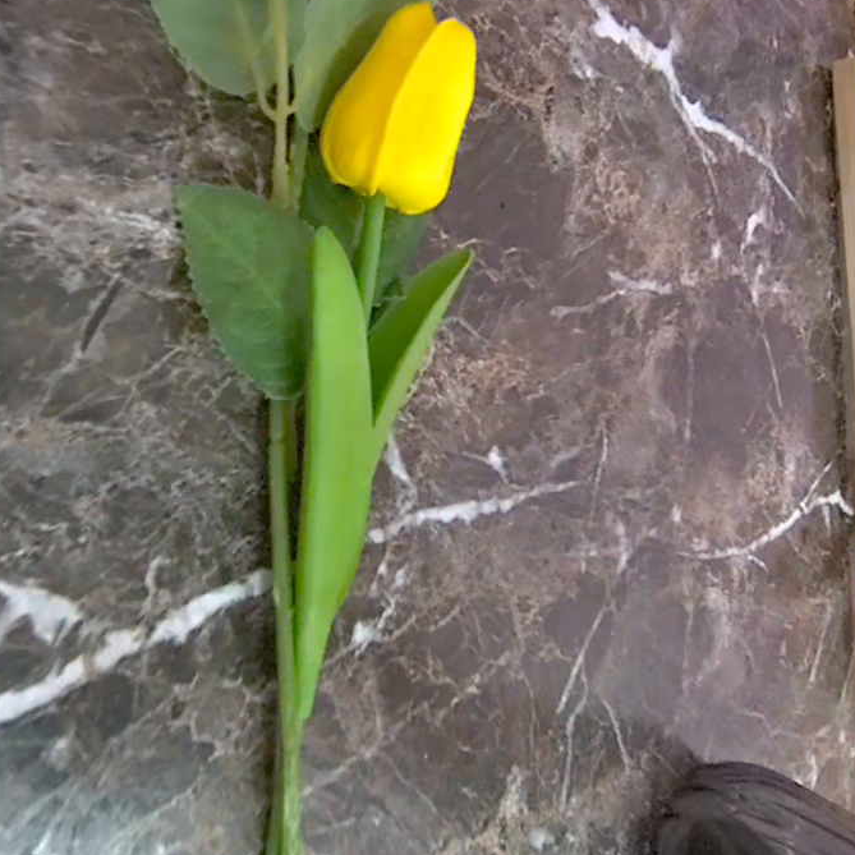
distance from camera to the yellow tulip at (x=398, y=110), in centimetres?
About 19.7 cm
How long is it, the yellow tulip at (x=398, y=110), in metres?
About 0.043 m
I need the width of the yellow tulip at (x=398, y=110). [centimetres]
About 2.9 cm
